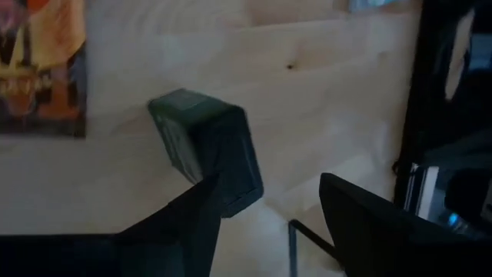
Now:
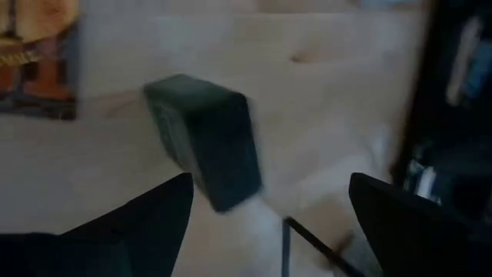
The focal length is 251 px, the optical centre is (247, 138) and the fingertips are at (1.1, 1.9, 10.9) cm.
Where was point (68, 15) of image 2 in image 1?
[76, 42]
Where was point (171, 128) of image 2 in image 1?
[176, 140]
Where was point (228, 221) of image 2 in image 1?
[236, 224]
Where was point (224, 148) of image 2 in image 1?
[225, 157]
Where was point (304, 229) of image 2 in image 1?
[310, 232]
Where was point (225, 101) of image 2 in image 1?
[223, 114]
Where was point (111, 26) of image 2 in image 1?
[115, 49]
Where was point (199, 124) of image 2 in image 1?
[200, 136]
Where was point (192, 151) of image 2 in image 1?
[196, 160]
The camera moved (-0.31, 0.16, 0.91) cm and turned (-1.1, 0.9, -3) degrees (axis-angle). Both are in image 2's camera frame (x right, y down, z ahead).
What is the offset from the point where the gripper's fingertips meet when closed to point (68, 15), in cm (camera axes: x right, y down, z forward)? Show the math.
In image 1: (76, 42)
Lens distortion: small
Without the rotation = (76, 42) rotated by (1.1, -0.9, 3) degrees = (74, 26)
Disparity in y = 26 - 15 = 11 px
Pixels from centre = 26 - 138 = -112 px
Depth = (focal length * move down - pixels from centre * move ahead) / disparity = (251 * 0.16 - (-112) * 0.91) / 11 = (40.16 - (-101.92)) / 11 = 142.08 / 11 = 12.9 cm
Right of the camera: about -9.4 cm
Down from the camera: about -6.5 cm
From the fingertips = (right, down, depth) - fingertips = (-9.4, -6.5, 12.9) - (1.1, 1.9, 10.9) = (-10.5, -8.4, 2.0) cm
Would the fingertips close on that exact spot? no
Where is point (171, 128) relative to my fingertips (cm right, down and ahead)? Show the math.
In image 1: (176, 140)
Lens distortion: small
Without the rotation = (176, 140) rotated by (1.1, -0.9, 3) degrees = (172, 131)
Disparity in y = 131 - 128 = 3 px, too small to triangulate
Depth by eye: about 13.9 cm
Right of the camera = (x - centre x) * depth / focal length = (171 - 247) * 13.9 / 251 = -4.2 cm
Down from the camera = (y - centre y) * depth / focal length = (128 - 138) * 13.9 / 251 = -0.6 cm
From the fingertips = (right, down, depth) - fingertips = (-4.2, -0.6, 13.9) - (1.1, 1.9, 10.9) = (-5.3, -2.5, 3.0) cm
Would the fingertips close on that exact spot? no
